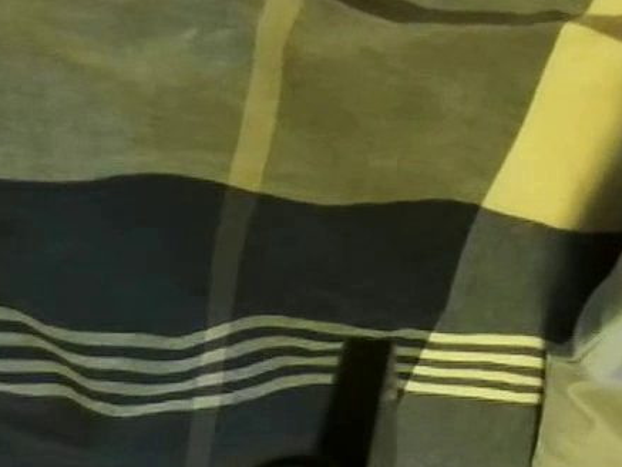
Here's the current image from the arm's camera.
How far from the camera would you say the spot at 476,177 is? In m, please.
0.314m.

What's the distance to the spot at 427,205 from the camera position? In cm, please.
32.2cm.

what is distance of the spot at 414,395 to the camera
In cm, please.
39.6cm.

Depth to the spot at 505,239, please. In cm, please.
33.5cm.

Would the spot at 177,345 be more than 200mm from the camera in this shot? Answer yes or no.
Yes.

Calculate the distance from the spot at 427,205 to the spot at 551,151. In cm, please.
4.2cm.

